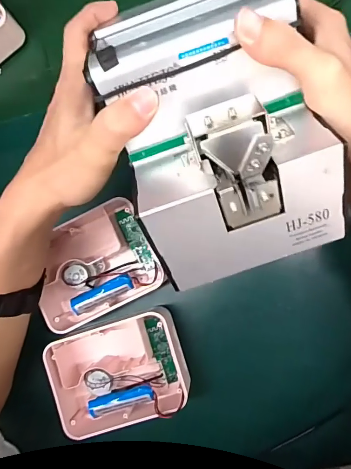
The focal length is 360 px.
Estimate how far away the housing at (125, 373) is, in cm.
36.7
